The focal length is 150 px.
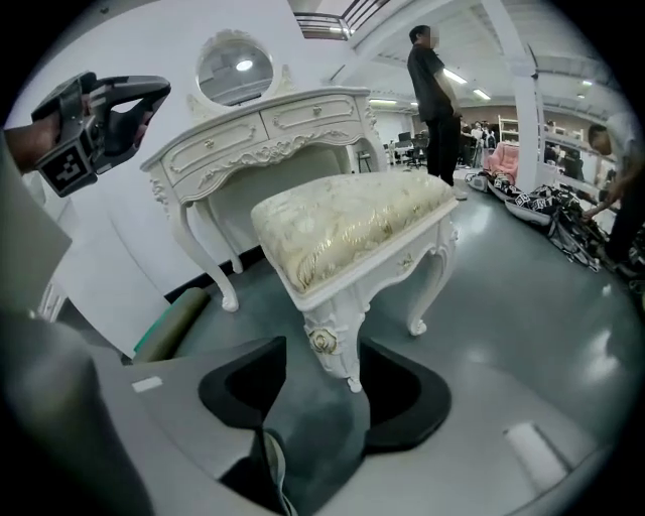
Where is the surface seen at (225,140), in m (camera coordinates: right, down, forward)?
(-0.336, -0.413, 0.393)

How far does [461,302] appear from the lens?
42.6 cm

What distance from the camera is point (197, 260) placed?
0.549m

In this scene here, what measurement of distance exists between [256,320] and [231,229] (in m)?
0.633

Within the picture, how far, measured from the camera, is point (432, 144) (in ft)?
3.289

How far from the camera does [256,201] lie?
88.0 cm

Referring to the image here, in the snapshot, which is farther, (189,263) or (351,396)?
(189,263)

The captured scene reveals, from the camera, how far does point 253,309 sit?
680 mm

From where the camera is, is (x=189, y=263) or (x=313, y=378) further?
(x=189, y=263)

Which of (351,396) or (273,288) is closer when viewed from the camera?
(351,396)

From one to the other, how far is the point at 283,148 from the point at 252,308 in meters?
0.710

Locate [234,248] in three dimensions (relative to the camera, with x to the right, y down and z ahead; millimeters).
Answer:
(-612, -79, 969)

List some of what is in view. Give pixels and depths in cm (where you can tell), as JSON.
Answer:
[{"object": "stool", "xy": [353, 227]}, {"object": "white dressing table", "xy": [271, 125], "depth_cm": 43.3}, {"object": "rolled green mat", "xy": [170, 324]}]

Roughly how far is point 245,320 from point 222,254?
538 mm

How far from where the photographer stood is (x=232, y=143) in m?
0.409

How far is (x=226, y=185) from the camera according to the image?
30.28 inches

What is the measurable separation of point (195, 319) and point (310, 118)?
1.148m

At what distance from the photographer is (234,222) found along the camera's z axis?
2.928 ft
